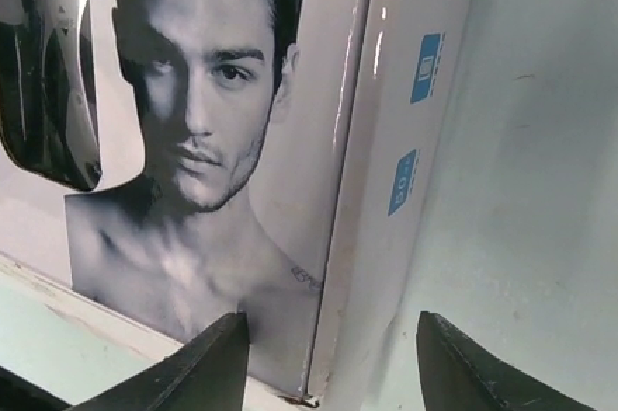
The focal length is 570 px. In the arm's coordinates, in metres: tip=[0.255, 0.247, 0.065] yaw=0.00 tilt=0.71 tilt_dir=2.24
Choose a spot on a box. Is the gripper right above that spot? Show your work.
Box: pixel (115, 111)
Spot straight below the gripper: (328, 330)
Offset right in the picture ≈ -0.067 m
Offset up in the picture ≈ 0.054 m
Picture right, in the arm's axes = (cos(yaw), sin(yaw)) = (cos(0.00), sin(0.00)) = (1.000, 0.000)
Picture up, in the arm's axes = (-sin(yaw), cos(yaw)) = (0.000, 1.000)
Move = offset right · picture right + offset up · picture up = -0.067 · (1.000, 0.000) + 0.054 · (0.000, 1.000) = (-0.067, 0.054) m
Target = tip + move = (0.255, 0.247) + (-0.067, 0.054) = (0.188, 0.301) m
Distance to move = √((-0.067)² + 0.054²) = 0.086 m
Lined up (within 0.02 m)? 0.086 ≥ 0.02, so no
